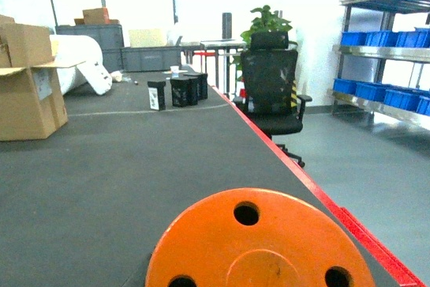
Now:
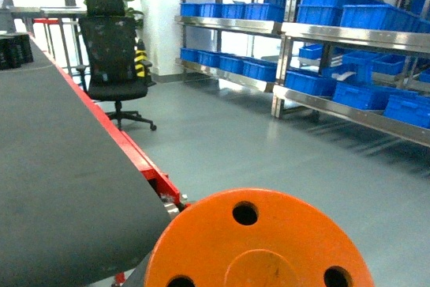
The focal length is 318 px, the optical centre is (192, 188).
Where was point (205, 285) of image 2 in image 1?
moved
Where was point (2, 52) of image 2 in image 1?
[185, 91]
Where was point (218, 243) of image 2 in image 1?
moved
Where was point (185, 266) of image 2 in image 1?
moved
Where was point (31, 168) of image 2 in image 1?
hidden
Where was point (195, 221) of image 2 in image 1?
moved
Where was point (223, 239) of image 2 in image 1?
moved
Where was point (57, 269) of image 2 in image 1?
out of view
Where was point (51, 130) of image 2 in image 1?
hidden
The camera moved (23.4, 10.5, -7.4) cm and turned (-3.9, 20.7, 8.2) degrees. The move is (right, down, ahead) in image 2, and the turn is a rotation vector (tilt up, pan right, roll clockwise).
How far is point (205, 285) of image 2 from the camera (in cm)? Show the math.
Match in image 1: it moved, so can't triangulate
Estimated depth ≈ 6.5 cm
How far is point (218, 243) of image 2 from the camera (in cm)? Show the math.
Match in image 1: it moved, so can't triangulate
Estimated depth ≈ 6.7 cm
